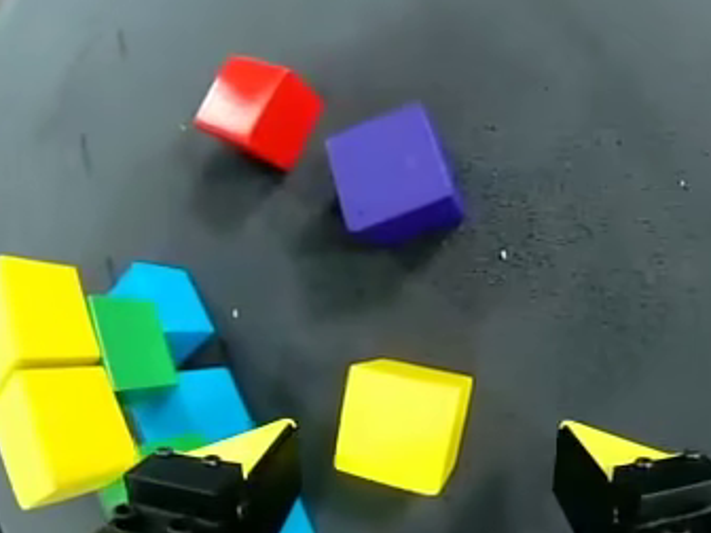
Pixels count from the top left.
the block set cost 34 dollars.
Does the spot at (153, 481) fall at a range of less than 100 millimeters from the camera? Yes.
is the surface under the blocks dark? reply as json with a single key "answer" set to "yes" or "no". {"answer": "yes"}
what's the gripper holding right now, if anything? it isn't holding anything, its jaws are open with a yellow cube between them.
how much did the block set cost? 34 dollars
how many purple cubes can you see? there is one purple cube.
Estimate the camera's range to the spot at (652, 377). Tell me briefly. Estimated at 113 millimeters.
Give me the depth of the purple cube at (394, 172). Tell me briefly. About 120 millimeters.
